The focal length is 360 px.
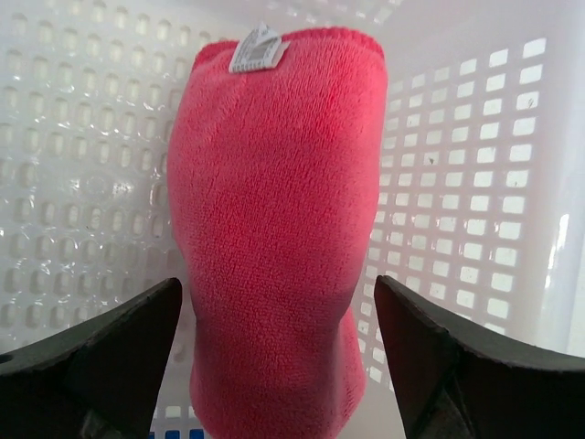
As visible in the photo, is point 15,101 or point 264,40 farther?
point 15,101

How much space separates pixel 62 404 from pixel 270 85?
10.6 centimetres

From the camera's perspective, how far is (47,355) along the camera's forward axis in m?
0.074

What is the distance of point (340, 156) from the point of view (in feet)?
0.384

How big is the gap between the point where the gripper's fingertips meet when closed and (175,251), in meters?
0.063

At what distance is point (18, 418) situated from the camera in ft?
0.198

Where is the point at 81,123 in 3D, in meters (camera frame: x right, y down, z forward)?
(-0.100, -0.046, 0.162)

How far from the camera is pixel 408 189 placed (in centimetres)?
18.5

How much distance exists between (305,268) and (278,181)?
0.030 metres

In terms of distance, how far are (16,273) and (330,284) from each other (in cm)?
14.2

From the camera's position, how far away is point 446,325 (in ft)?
0.303

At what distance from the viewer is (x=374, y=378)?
0.225 meters

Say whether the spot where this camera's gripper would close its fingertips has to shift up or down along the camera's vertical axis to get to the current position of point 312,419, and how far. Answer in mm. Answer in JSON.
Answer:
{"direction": "down", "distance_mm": 44}

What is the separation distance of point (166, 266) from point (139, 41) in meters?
0.109

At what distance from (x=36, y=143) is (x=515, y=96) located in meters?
0.204

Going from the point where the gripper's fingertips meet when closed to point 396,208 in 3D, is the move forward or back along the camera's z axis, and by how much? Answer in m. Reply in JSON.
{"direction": "forward", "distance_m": 0.042}

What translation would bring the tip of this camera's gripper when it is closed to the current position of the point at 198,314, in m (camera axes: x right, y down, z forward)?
(-0.029, 0.009, -0.017)

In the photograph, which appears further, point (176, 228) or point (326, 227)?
point (176, 228)

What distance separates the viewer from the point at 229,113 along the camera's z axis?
129 mm

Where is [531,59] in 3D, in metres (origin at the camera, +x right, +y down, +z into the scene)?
(0.090, -0.063, 0.135)

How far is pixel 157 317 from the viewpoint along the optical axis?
0.395 feet

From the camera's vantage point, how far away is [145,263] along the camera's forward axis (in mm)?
175

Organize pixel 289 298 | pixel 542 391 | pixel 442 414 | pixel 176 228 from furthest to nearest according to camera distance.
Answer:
1. pixel 176 228
2. pixel 289 298
3. pixel 442 414
4. pixel 542 391

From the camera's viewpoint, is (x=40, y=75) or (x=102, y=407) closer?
(x=102, y=407)

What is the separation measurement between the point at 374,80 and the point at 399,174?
0.254 feet

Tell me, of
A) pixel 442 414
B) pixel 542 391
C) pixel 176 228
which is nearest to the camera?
pixel 542 391

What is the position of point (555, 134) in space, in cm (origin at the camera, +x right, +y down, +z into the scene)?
(9.4, -3.2, 12.8)
